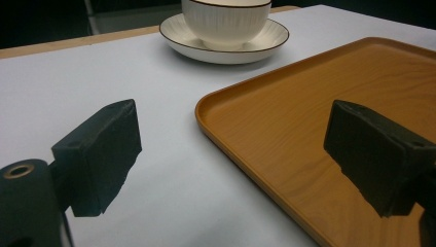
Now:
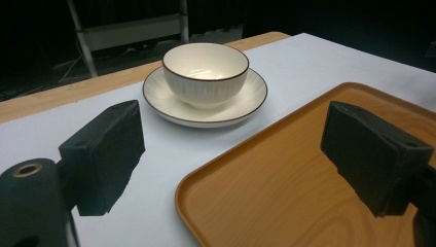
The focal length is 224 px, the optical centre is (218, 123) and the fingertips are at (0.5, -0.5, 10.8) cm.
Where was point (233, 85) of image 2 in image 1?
[255, 19]
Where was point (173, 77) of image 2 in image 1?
[192, 7]
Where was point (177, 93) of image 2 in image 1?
[196, 28]
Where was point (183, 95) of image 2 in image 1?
[203, 28]
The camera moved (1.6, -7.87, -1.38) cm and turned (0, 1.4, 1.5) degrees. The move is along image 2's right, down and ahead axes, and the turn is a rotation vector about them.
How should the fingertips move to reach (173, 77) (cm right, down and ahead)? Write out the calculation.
In image 1: (192, 7)
Lens distortion: small
With the camera's turn undone = (192, 7) rotated by (0, -1.4, -1.5) degrees = (183, 7)
Parallax in y = 7 - 77 = -70 px
Pixels from centre = 7 - 123 = -116 px
Depth = (focal length · move down - pixels from centre · move ahead) / parallax = (224 · (-7.87) - (-116) · (-1.38)) / (-70) = (-1762.88 - 160.08) / (-70) = -1922.96 / (-70) = 27.5 cm
Right of the camera = (x - centre x) · depth / focal length = (173 - 218) · 27.5 / 224 = -5.5 cm
Down from the camera = (y - centre y) · depth / focal length = (77 - 123) · 27.5 / 224 = -5.6 cm
From the fingertips = (right, down, depth) - fingertips = (-5.5, -5.6, 27.5) - (0.5, -0.5, 10.8) = (-6.0, -5.1, 16.7) cm
Is that point where the fingertips would close? no
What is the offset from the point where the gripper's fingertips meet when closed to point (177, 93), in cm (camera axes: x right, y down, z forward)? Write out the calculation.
In image 1: (196, 28)
Lens distortion: small
With the camera's turn undone = (196, 28) rotated by (0, -1.4, -1.5) degrees = (188, 28)
Parallax in y = 28 - 93 = -65 px
Pixels from centre = 28 - 123 = -95 px
Depth = (focal length · move down - pixels from centre · move ahead) / parallax = (224 · (-7.87) - (-95) · (-1.38)) / (-65) = (-1762.88 - 131.1) / (-65) = -1893.98 / (-65) = 29.1 cm
Right of the camera = (x - centre x) · depth / focal length = (177 - 218) · 29.1 / 224 = -5.3 cm
Down from the camera = (y - centre y) · depth / focal length = (93 - 123) · 29.1 / 224 = -3.9 cm
From the fingertips = (right, down, depth) - fingertips = (-5.3, -3.9, 29.1) - (0.5, -0.5, 10.8) = (-5.8, -3.4, 18.3) cm
Is that point where the fingertips would close? no
